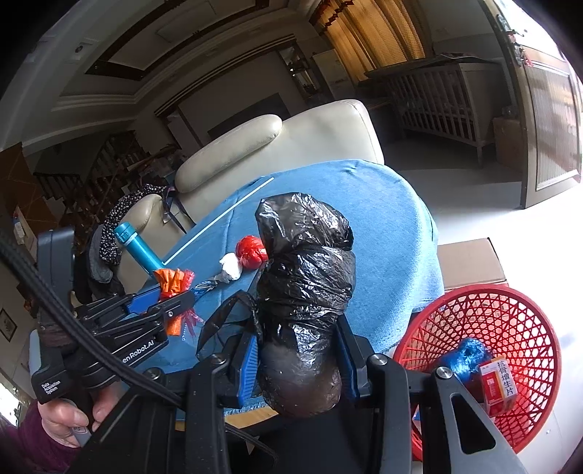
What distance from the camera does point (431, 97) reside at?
1.243m

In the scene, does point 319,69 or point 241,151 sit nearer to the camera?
point 241,151

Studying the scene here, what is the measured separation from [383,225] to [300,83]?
14.121 ft

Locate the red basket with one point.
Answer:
[510,317]

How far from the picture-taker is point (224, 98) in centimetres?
326.6

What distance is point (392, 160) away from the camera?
70.94 inches

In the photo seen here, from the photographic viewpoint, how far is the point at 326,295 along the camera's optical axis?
3.84 inches

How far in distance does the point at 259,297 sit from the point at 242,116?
14.529 ft

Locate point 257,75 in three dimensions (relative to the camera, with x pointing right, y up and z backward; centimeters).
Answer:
(-70.2, 333.2, -308.0)

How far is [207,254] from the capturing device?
58.1 cm

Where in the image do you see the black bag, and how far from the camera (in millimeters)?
(304, 291), 95 millimeters

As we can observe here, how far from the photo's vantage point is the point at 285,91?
3351 millimetres

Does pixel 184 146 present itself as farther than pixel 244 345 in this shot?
Yes

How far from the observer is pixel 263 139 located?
30.66 inches

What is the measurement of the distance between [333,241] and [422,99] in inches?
86.08

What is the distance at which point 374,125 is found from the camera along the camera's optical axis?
2.067m

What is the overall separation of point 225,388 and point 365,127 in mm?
976

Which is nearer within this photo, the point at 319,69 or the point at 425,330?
the point at 425,330

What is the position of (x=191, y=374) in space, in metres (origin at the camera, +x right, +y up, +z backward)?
(-0.035, -0.040, -0.062)
